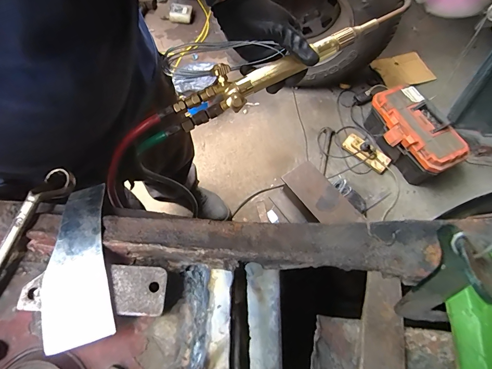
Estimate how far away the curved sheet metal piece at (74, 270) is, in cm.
27.0
